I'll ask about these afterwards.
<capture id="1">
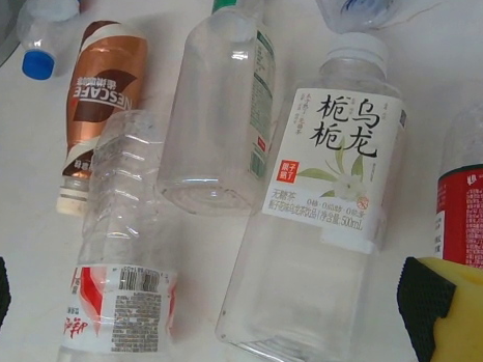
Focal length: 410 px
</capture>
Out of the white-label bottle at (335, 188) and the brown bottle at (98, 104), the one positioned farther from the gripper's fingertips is the brown bottle.
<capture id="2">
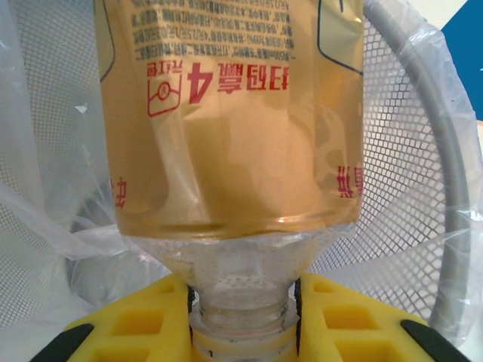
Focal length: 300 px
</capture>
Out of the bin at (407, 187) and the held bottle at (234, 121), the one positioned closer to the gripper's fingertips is the held bottle.
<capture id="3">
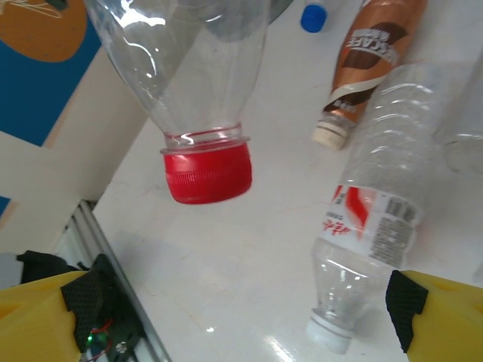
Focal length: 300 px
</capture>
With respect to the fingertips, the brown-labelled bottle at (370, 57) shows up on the right side of the frame.
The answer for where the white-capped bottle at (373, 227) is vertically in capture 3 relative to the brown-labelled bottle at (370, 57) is down.
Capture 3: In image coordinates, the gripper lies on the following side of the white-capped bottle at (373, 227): left.
